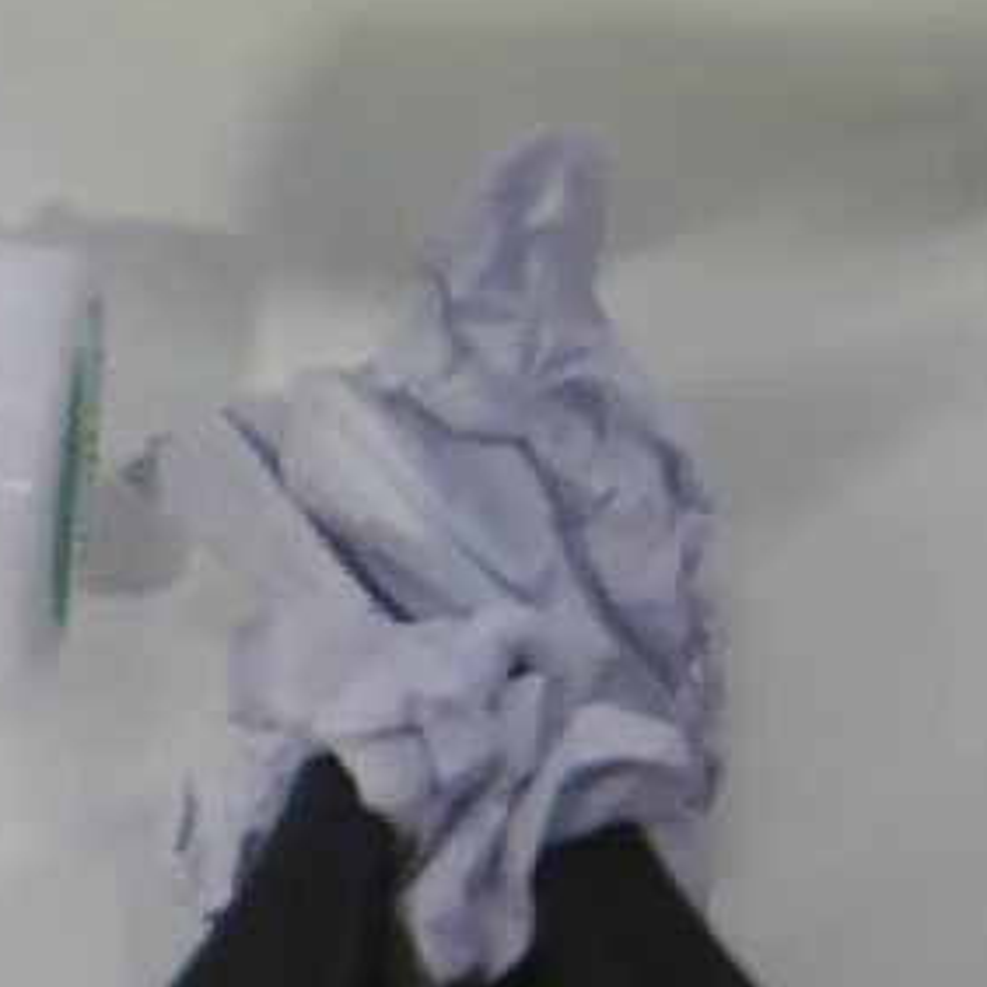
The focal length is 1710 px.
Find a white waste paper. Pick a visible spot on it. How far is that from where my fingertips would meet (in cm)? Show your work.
Where the fingertips would meet: at (442, 807), depth ≈ 12.1 cm
White waste paper: at (470, 516), depth ≈ 11.7 cm
Forward = object depth - fingertip depth = 11.7 - 12.1 = -0.4 cm
Right of the fingertips ≈ 0.2 cm
Down from the fingertips ≈ -2.1 cm
Straight-line distance = sqrt(forward^2 + right^2 + down^2) = sqrt((-0.4)^2 + 0.2^2 + (-2.1)^2) = 2.1 cm
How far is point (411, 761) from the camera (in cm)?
10.3
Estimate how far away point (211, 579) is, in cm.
15.6
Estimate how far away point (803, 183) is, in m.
0.176
